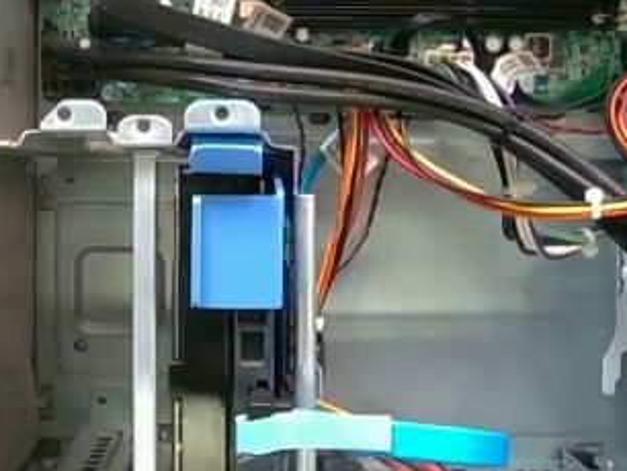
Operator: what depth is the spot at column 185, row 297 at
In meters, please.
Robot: 0.190 meters.
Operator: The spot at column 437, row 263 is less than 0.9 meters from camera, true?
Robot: Yes.
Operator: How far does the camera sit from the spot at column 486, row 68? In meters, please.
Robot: 0.322 meters.
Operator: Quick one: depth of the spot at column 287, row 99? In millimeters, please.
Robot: 253 millimeters.
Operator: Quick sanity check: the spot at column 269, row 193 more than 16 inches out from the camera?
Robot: No.
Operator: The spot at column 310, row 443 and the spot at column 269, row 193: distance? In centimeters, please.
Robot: 5.9 centimeters.
